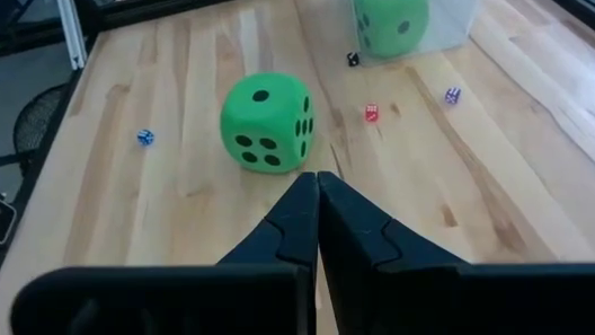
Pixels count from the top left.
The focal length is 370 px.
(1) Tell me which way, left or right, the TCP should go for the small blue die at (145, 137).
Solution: left
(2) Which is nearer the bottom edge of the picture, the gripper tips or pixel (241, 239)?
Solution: Pixel (241, 239).
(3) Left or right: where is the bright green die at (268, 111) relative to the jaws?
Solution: left
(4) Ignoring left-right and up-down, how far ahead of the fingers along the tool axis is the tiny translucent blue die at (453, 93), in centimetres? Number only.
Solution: 30.6
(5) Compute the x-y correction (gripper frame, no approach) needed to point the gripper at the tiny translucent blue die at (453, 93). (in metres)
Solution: right by 0.176 / down by 0.052
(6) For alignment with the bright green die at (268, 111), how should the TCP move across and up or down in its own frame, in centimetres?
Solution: left by 2.9 / down by 5.1
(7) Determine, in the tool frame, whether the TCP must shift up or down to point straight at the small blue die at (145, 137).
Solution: down
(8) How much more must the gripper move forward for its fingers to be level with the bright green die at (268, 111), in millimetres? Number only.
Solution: 236
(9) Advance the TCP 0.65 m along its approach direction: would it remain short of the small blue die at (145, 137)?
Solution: No.
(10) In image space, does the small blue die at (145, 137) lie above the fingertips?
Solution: Yes.
